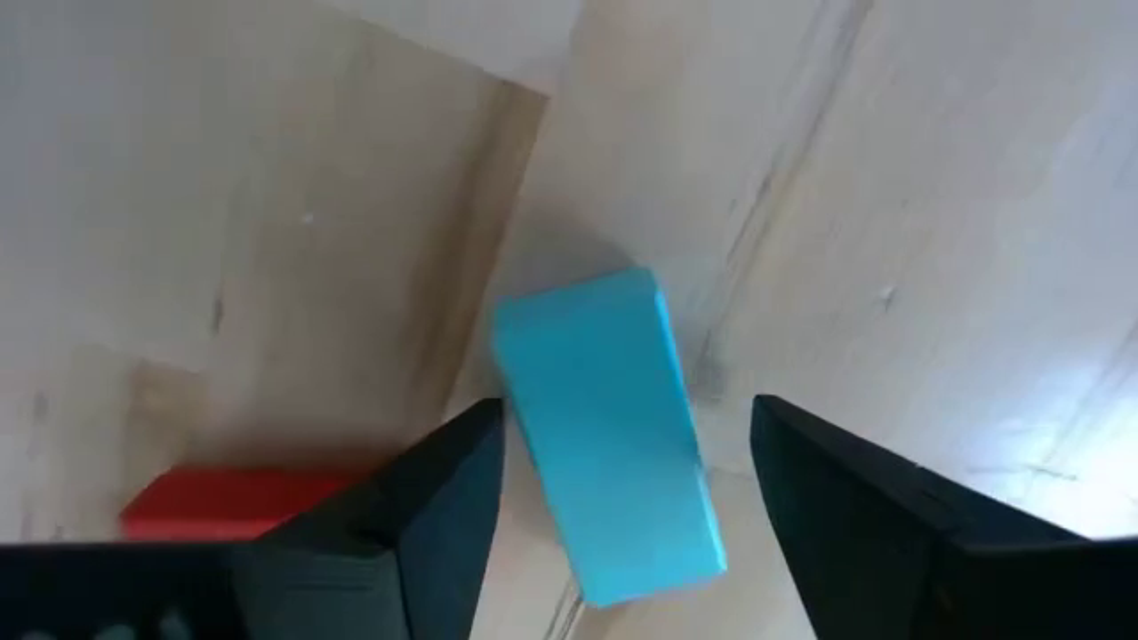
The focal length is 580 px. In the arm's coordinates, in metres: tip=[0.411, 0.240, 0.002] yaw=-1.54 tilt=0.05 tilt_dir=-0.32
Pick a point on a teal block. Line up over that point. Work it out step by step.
Teal block: pixel (587, 358)
Where the gripper would land: (635, 418)
Offset right in the image ≈ -0.011 m
Offset up in the image ≈ 0.016 m
Image right, in the arm's axes = (cos(yaw), sin(yaw)) = (cos(-1.54), sin(-1.54)) = (0.031, -1.000)
Image up, in the arm's axes = (-sin(yaw), cos(yaw)) = (1.000, 0.031)
Move = offset right × image right + offset up × image up = -0.011 × (0.031, -1.000) + 0.016 × (1.000, 0.031) = (0.016, 0.011) m
New position = tip + move = (0.411, 0.240) + (0.016, 0.011) = (0.427, 0.251) m
Distance to move = √(0.016² + 0.011²) = 0.019 m
Lined up to begin with (within 0.02 m)? 0.019 < 0.02, so yes
